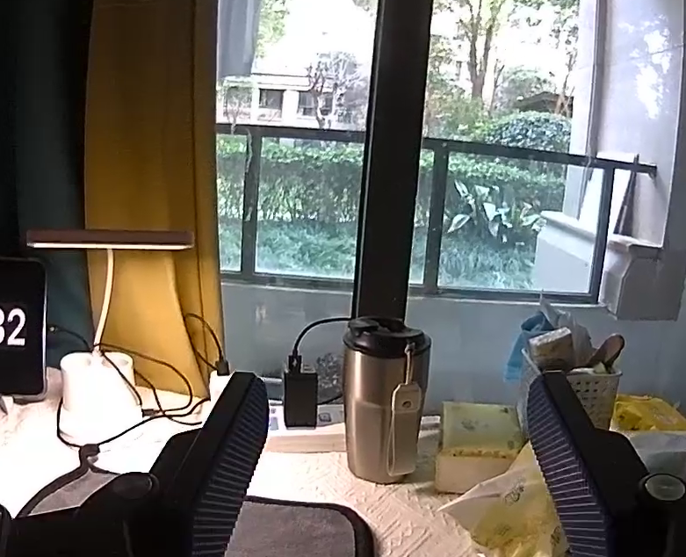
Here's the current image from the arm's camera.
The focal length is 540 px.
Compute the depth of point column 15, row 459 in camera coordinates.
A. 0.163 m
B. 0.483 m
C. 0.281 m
B
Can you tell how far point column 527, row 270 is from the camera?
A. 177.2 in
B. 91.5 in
B
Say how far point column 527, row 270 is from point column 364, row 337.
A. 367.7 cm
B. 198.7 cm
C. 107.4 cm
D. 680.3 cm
B
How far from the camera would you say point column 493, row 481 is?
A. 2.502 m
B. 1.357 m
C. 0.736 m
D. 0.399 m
D
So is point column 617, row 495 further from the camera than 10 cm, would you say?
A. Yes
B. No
B
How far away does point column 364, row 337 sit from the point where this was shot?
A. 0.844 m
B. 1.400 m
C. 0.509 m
C
